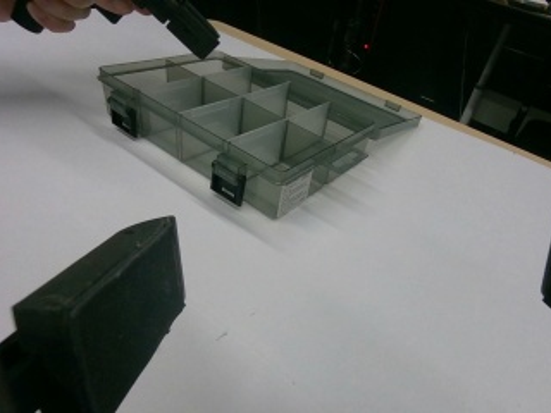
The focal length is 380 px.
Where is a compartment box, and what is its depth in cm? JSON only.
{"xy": [271, 126], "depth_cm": 28.7}
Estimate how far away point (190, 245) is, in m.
0.23
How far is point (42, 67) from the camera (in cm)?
37.2
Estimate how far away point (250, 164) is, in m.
0.25
